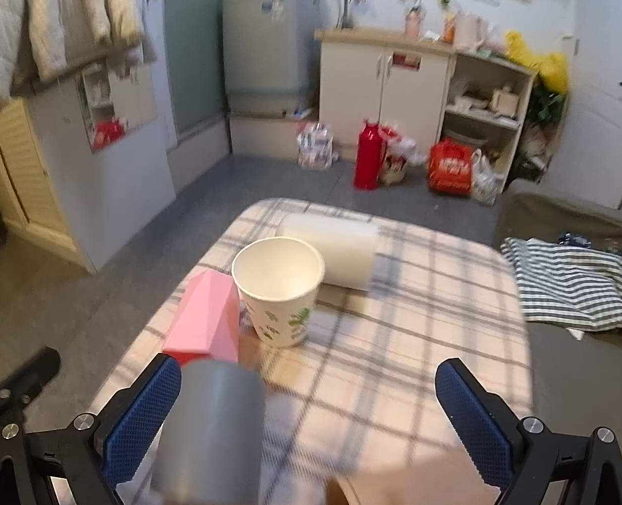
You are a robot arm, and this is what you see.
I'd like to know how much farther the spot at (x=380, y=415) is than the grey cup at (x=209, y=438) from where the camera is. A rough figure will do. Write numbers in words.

seven centimetres

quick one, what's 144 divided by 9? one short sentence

144 divided by 9 is 16.

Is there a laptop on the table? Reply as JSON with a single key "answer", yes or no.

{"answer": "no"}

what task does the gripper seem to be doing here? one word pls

Grasping

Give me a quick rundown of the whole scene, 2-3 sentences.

A two-jaw gripper with blue textured pads is open over a table with a checked cloth, which holds a few items including a paper cup, a pink faceted object and a grey cylinder. Behind it is a room with a grey floor, a white cabinet and shelves, and bags and a red bottle-shaped object on the floor. A dark seat with a checked cloth on it is off to the right.

